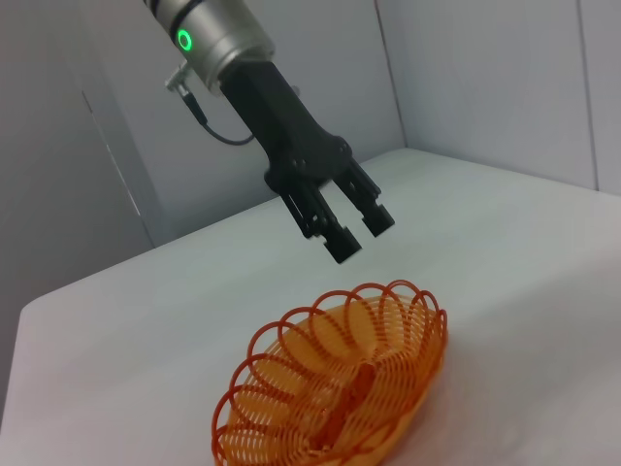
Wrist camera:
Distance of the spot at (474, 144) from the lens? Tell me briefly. It's roughly 76.7 centimeters from the lens.
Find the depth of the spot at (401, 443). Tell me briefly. Looks like 35.6 centimeters.
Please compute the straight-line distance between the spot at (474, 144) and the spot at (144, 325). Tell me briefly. That's roughly 46.6 centimeters.
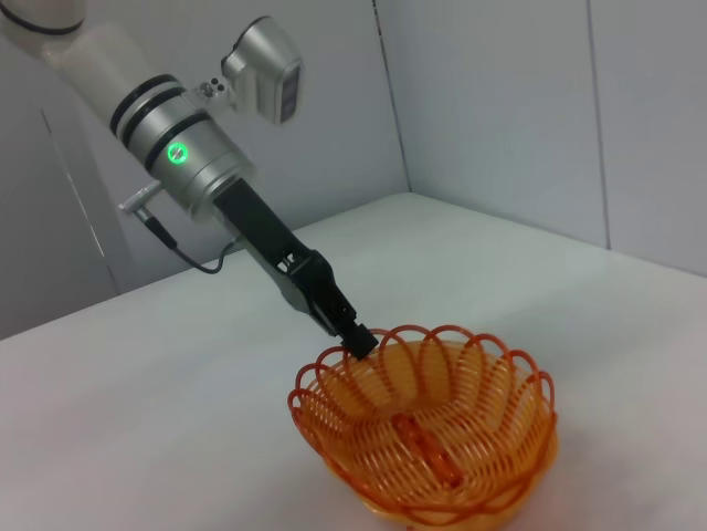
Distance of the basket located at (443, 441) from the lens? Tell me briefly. It's roughly 39.4 centimeters from the lens.
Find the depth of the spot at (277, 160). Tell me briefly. Looks like 90.2 centimeters.
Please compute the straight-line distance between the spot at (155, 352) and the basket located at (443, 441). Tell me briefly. That's roughly 34.7 centimeters.
